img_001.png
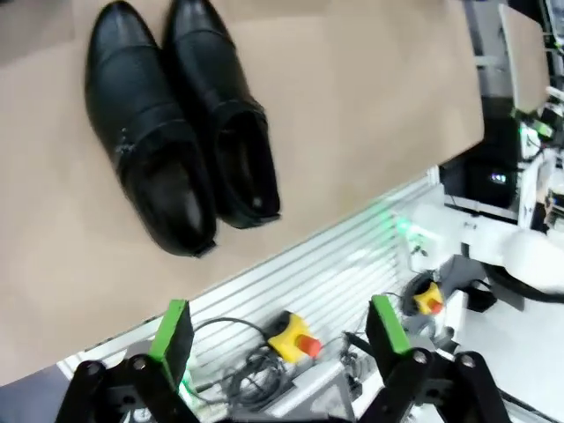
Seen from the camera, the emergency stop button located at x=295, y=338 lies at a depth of 23in.
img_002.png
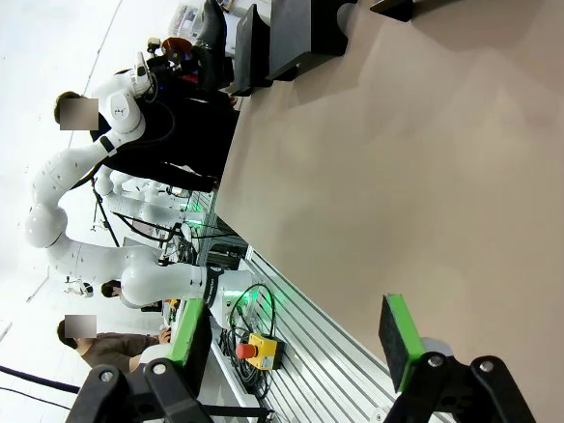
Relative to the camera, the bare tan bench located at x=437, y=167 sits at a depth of 12in.
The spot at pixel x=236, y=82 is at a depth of 39in.
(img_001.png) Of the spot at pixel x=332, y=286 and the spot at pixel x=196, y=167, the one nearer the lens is the spot at pixel x=196, y=167.
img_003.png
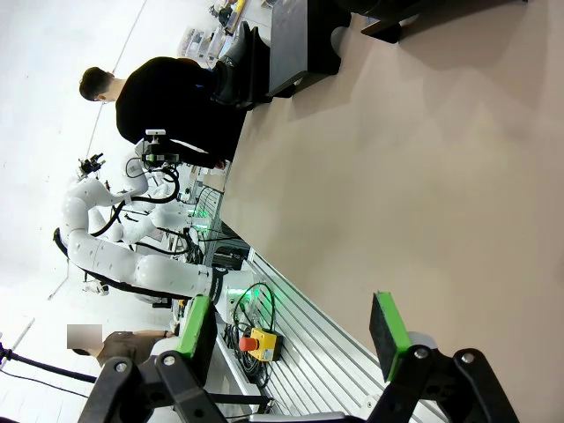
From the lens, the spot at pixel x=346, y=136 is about 19in away.
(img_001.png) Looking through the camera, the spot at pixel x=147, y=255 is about 14in away.
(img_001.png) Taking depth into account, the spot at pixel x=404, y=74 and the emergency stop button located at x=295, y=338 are 22in apart.
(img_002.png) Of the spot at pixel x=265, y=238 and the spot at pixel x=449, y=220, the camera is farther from the spot at pixel x=265, y=238.
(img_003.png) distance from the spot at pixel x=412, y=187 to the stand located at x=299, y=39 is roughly 16in
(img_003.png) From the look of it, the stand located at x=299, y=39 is 21in from the camera.
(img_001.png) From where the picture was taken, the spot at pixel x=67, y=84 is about 10in away.
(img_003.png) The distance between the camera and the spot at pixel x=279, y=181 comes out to 28in.
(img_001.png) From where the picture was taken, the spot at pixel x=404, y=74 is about 21in away.
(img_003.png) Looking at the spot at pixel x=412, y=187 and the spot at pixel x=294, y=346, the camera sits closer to the spot at pixel x=412, y=187.
